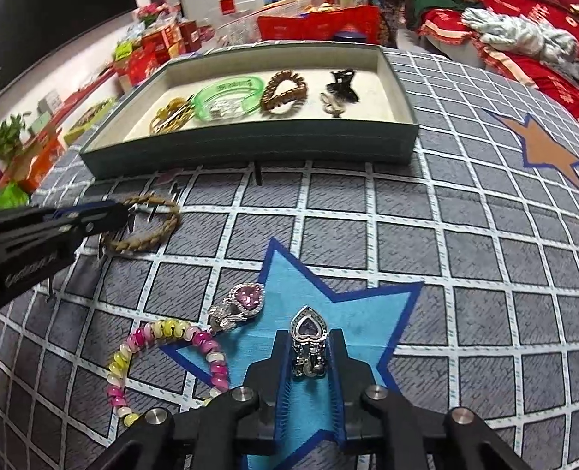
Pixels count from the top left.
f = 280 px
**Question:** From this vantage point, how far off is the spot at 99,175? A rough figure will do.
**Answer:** 9 in

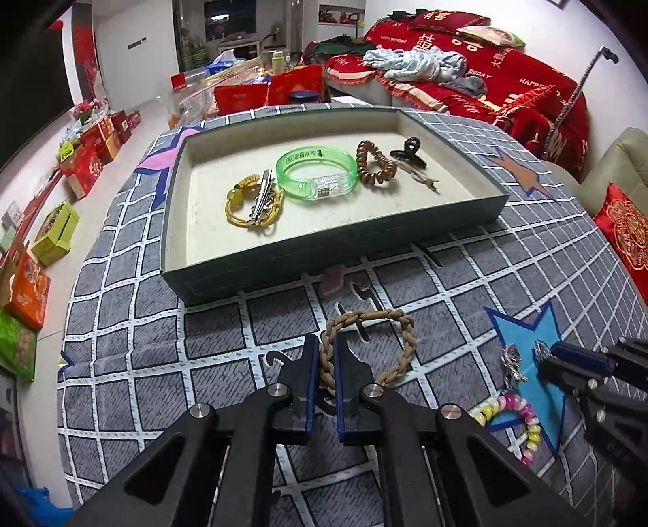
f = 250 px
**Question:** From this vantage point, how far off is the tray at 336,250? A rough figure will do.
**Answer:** 6 in

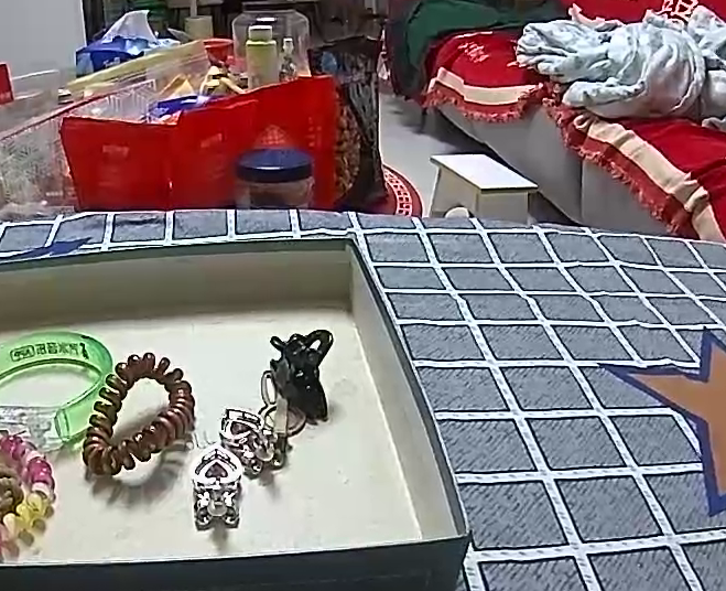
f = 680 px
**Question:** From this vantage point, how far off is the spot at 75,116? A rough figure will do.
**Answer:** 29 in

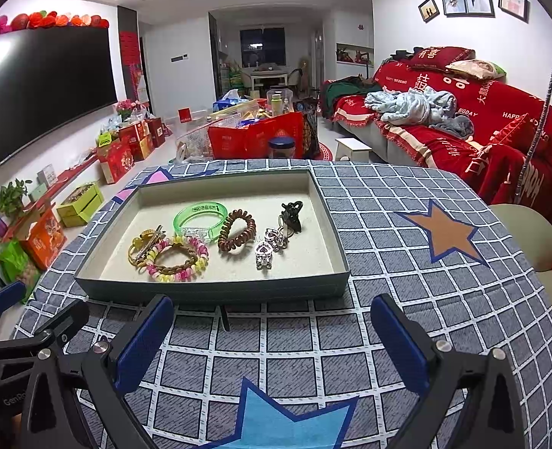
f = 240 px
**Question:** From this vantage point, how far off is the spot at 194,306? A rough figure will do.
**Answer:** 8 in

